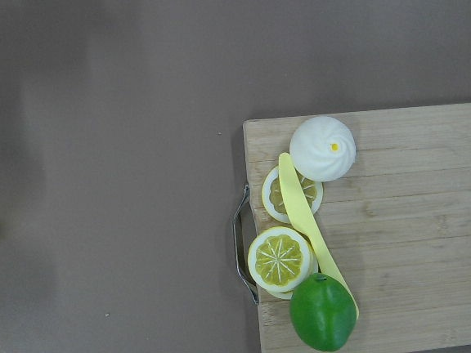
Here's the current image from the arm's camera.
Distance of the yellow lemon slice seen at (278, 256) from the lens? Tell me briefly.
Answer: Around 34.2 cm.
How wide is the yellow lemon slice seen at (278, 256), so I know how far to open the claw? Tell me briefly.
Answer: Around 6.0 cm across.
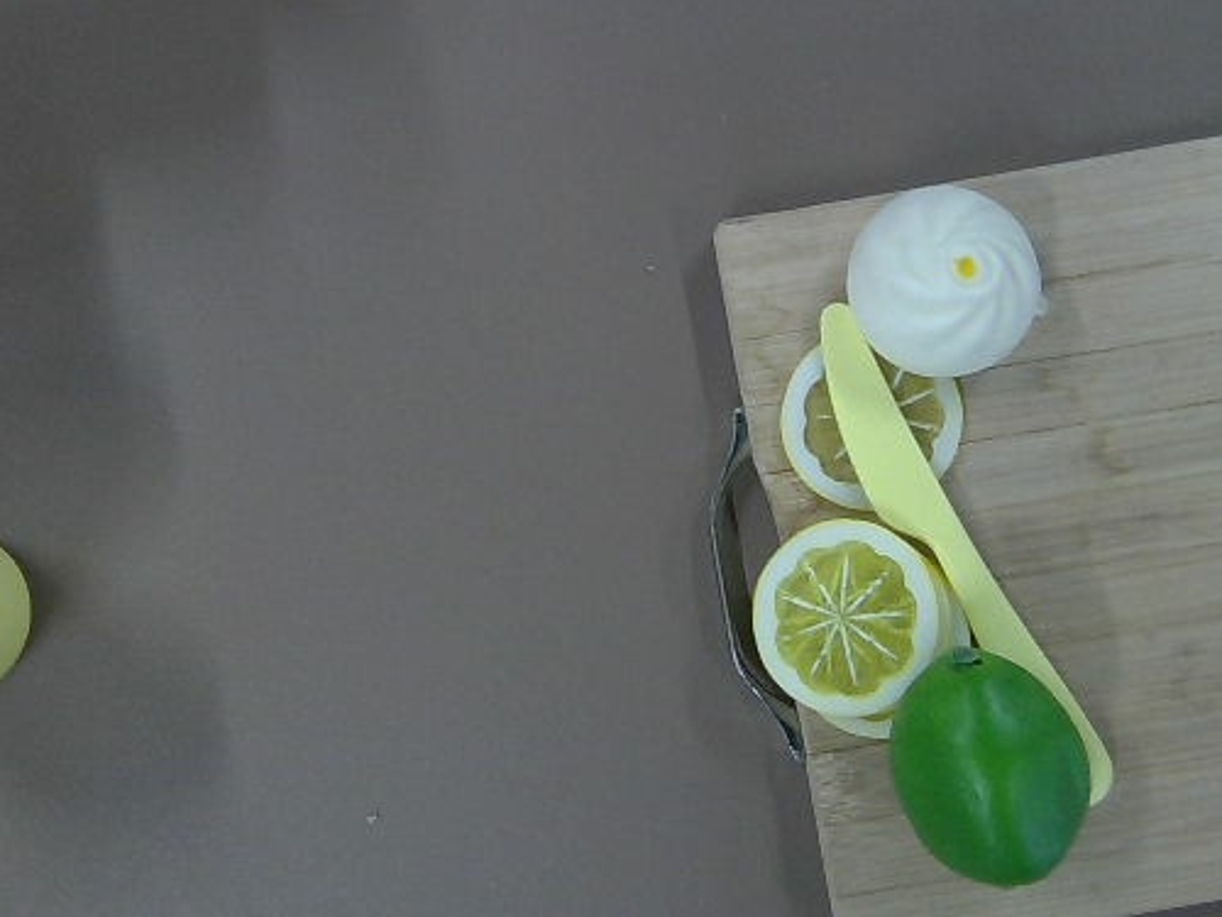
Distance of the bun seen at (947, 275) from the lens? Tell me briefly.
Answer: Around 33.2 cm.
How wide is the bun seen at (947, 275), so I know how far to open the claw? Tell me briefly.
Answer: Around 5.8 cm across.
